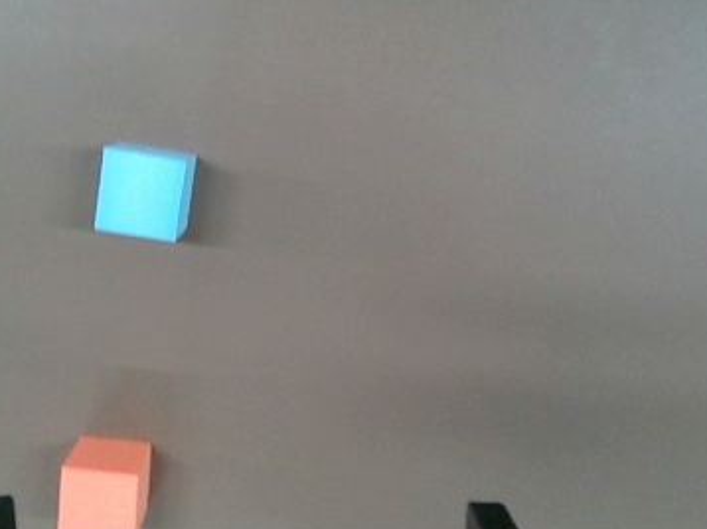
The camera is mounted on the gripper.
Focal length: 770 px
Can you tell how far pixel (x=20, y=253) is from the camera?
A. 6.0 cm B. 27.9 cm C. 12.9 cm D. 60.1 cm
D
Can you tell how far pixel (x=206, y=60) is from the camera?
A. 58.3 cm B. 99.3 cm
A
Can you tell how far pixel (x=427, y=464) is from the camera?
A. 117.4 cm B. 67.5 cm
B
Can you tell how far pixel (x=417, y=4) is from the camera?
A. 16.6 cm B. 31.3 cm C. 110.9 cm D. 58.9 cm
D
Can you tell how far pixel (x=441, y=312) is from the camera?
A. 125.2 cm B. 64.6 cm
B
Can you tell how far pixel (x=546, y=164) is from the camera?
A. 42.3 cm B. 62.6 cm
B
